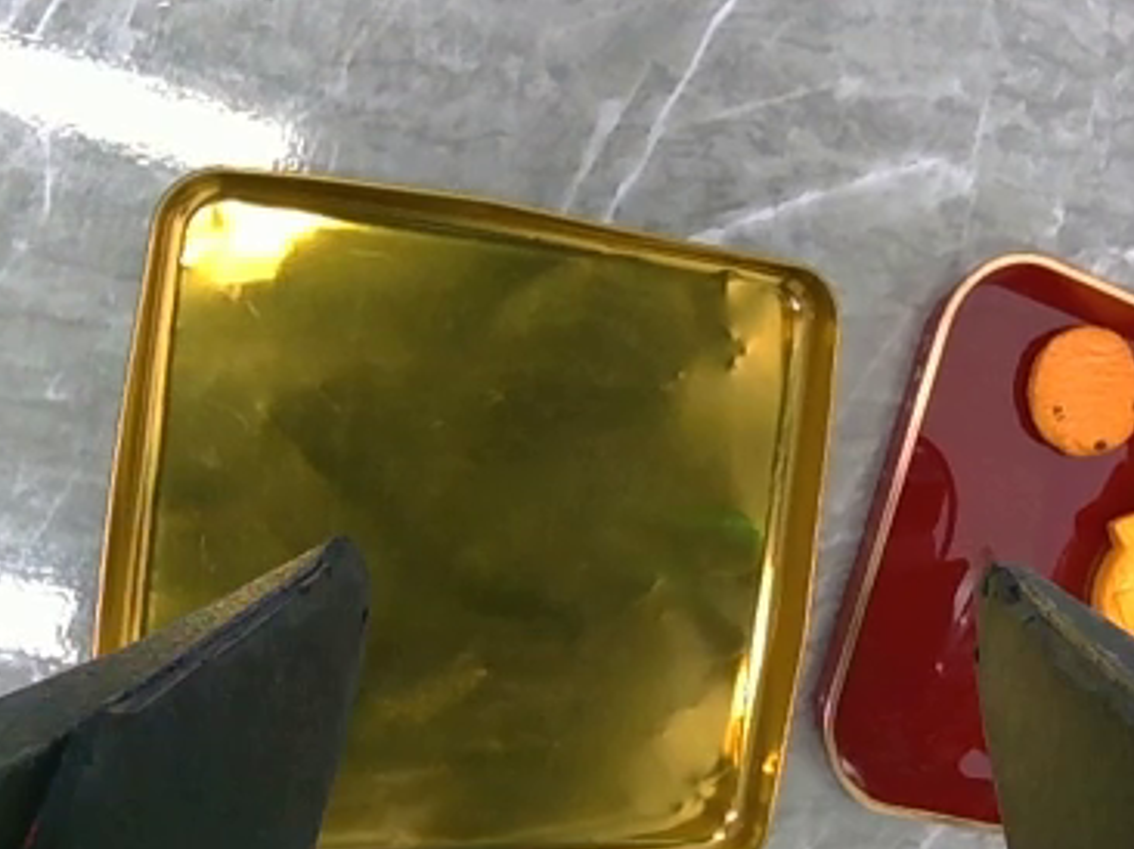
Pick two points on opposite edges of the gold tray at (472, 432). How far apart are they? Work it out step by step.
Physical span ≈ 18.2 cm
Opposite edges: (109, 516), (807, 606)
Span in pixels = sqrt((807 - 109)^2 + (606 - 516)^2) = 704 px
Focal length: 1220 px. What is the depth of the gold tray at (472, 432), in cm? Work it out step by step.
Depth = focal length * physical span / span in pixels = 1220 * 18.2 / 704 = 31.5 cm
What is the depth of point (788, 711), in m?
0.346
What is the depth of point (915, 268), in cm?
35.9
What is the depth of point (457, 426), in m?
0.311
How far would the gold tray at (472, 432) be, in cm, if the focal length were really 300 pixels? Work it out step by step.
Depth = focal length * physical span / span in pixels = 300 * 18.2 / 704 = 7.8 cm
